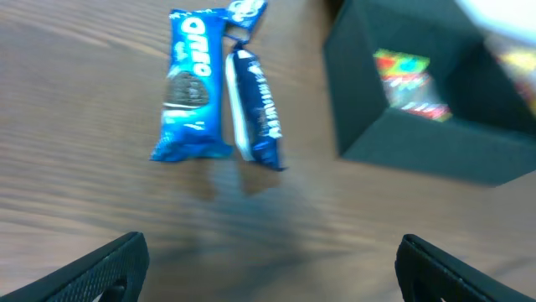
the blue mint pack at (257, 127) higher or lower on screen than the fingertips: Higher.
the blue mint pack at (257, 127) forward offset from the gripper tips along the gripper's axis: 5.7 in.
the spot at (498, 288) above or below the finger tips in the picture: Below.
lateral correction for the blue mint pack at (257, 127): Left.
